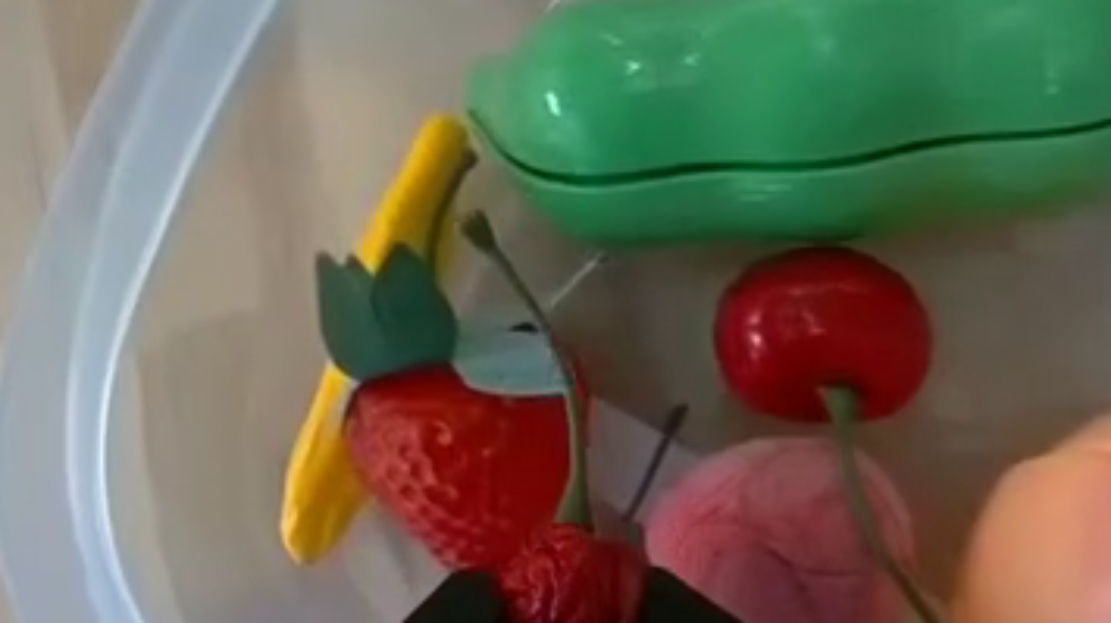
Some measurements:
From where this photo was taken, how far away is the red cherry seen at 821,324? -> 11.3 cm
Determine whether the red cherry seen at 821,324 is wider than 5 cm. Yes or no? -> no
